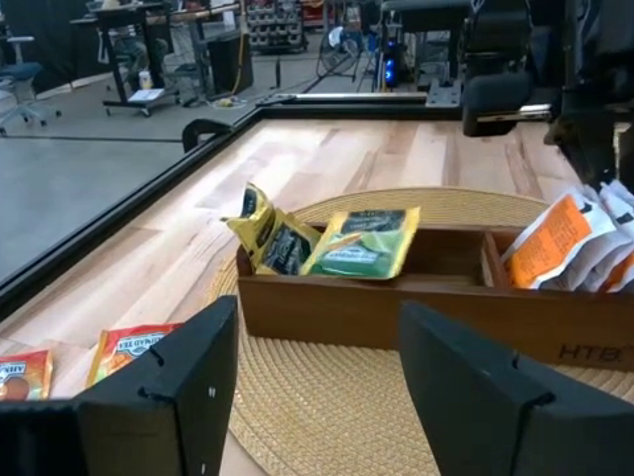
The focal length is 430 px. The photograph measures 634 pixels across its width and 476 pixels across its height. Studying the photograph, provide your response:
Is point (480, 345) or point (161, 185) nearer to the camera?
point (480, 345)

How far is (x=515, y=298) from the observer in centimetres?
24.3

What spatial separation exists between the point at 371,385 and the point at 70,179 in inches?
120.65

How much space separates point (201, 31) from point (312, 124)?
3.675 m

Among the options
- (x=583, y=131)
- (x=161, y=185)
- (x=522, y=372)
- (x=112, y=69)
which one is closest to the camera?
(x=522, y=372)

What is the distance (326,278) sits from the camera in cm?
25.5

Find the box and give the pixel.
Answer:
(453, 311)

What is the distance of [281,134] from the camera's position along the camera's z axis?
0.646m

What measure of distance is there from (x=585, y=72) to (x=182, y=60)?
14.475ft

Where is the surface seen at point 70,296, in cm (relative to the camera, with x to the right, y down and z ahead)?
(-20.2, 4.8, 33.4)

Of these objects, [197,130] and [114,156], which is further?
[114,156]

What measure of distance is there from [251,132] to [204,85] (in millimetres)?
3545

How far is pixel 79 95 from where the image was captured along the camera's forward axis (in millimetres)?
4659

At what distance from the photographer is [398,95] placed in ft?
2.303

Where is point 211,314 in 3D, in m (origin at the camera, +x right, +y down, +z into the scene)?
(-0.023, 0.016, 0.090)

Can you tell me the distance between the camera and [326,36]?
4.529 metres

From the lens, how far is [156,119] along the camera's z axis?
3754mm

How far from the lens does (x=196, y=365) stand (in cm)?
6.7
